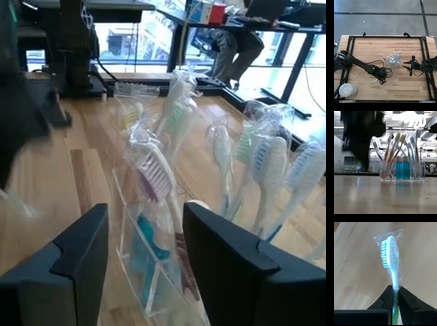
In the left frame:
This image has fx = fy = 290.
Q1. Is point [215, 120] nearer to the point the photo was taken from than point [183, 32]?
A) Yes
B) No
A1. A)

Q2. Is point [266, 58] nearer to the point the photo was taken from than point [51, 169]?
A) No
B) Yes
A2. A)

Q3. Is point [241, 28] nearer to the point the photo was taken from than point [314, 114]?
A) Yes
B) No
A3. A)

